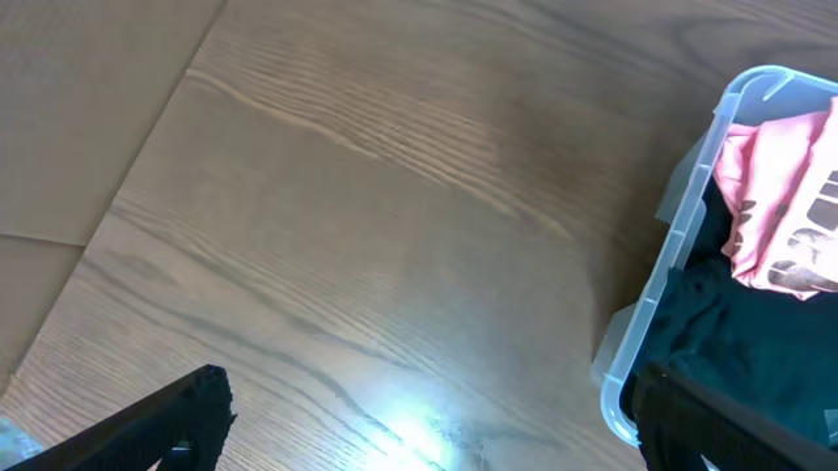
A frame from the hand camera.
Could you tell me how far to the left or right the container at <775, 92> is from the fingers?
right: 26.1 cm
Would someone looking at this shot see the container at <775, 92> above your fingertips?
yes
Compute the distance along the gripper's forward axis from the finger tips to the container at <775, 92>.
around 25.6 cm
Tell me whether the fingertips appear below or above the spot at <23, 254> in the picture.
below
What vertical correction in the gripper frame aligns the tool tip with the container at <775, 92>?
up: 3.1 cm
